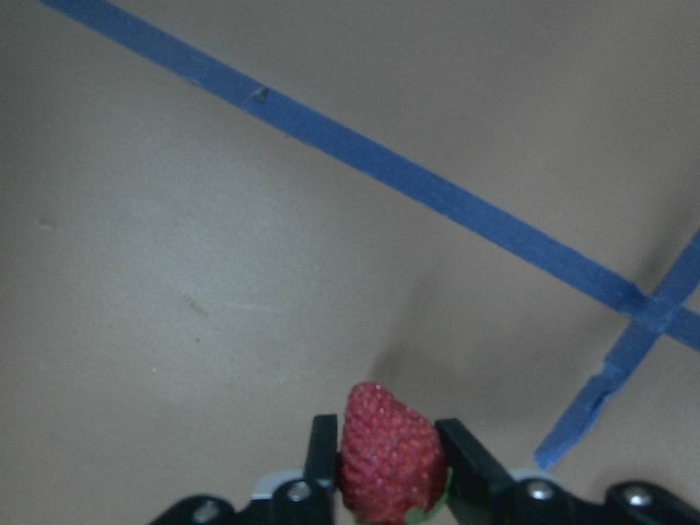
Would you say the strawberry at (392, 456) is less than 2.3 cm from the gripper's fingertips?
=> no
